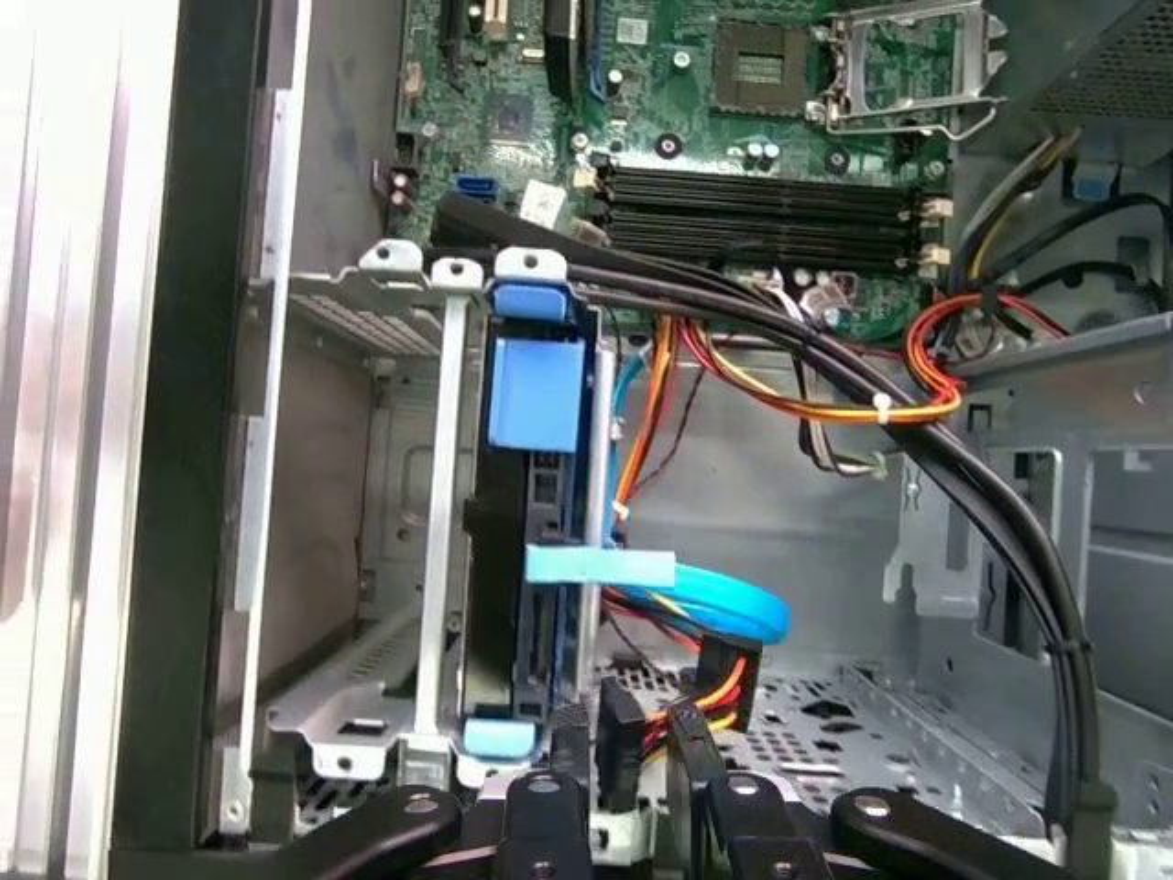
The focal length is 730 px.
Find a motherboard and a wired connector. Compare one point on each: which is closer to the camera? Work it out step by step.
Motherboard: at (734, 109), depth ≈ 31.9 cm
Wired connector: at (706, 690), depth ≈ 19.2 cm
Comparison: 19.2 < 31.9
Closer: wired connector
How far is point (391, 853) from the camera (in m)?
0.096
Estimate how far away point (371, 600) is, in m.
0.329
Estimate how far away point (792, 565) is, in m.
0.336
